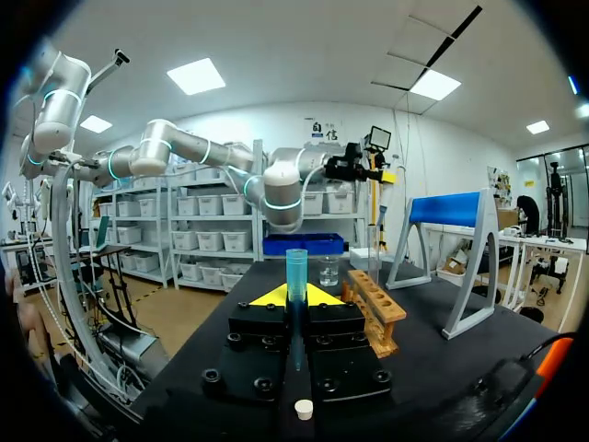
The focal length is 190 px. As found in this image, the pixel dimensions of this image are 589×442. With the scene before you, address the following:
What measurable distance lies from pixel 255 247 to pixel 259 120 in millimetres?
1809

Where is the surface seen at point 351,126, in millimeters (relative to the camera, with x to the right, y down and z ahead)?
(764, -1287, 2548)

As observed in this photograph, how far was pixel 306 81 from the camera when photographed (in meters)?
2.057

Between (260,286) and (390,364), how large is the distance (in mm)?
460

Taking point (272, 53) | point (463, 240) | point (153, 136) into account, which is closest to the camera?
point (153, 136)

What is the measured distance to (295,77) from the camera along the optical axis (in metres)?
1.974

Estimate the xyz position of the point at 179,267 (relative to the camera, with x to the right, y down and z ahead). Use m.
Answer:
(-1.680, 0.735, 2.287)

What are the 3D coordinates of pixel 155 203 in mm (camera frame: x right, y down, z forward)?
(-1929, -163, 2090)

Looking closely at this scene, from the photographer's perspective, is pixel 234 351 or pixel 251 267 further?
pixel 251 267

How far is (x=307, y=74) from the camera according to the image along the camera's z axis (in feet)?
6.239

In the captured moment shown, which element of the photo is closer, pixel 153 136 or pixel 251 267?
pixel 153 136

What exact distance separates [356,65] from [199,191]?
8.659ft

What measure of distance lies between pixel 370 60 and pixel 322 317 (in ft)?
7.893

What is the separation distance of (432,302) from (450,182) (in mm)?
3241

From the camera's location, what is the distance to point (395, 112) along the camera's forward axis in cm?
254.0

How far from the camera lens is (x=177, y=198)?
211.1 centimetres

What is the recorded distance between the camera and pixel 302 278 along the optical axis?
4.00 inches

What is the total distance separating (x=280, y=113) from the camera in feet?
8.381

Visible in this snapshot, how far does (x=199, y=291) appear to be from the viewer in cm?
208.7

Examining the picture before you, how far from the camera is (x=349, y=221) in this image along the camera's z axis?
2546 mm

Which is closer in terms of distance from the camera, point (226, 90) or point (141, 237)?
point (226, 90)

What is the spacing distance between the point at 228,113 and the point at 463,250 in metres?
4.228

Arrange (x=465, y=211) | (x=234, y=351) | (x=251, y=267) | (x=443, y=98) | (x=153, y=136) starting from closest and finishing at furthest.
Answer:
(x=234, y=351) < (x=465, y=211) < (x=153, y=136) < (x=251, y=267) < (x=443, y=98)
